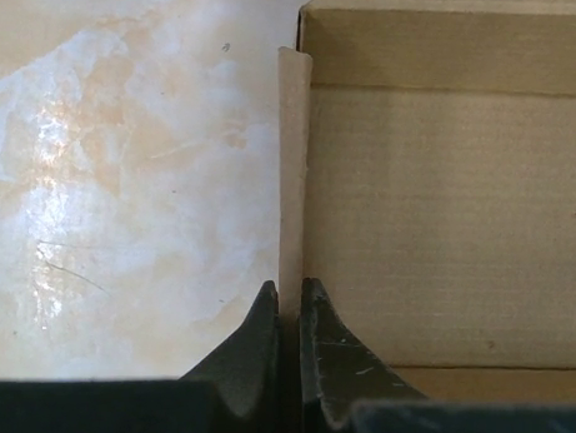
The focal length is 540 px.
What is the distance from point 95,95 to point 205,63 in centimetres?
3.7

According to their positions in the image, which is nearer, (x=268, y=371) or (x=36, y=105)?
(x=268, y=371)

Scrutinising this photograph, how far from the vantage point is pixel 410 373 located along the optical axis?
0.557 ft

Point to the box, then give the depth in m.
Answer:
(556, 209), 0.166 m

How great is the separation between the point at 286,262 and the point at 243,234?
68 millimetres

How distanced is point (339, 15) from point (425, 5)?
0.058ft

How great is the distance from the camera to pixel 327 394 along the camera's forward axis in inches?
2.89

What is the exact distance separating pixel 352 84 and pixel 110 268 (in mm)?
101

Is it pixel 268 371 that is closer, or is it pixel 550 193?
pixel 268 371

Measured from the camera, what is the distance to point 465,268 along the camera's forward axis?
0.168 metres

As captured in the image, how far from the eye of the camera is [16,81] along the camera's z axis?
175 millimetres

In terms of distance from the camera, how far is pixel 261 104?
0.175 m

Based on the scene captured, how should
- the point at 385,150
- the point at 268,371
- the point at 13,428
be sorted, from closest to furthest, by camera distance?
the point at 13,428
the point at 268,371
the point at 385,150

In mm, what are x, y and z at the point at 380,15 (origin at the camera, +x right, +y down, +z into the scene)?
(19, -42, 112)

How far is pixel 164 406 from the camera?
33 millimetres

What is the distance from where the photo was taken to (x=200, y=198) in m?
0.181

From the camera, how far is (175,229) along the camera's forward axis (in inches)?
7.20

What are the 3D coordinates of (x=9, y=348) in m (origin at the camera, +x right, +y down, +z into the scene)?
(-0.099, 0.047, 0.191)
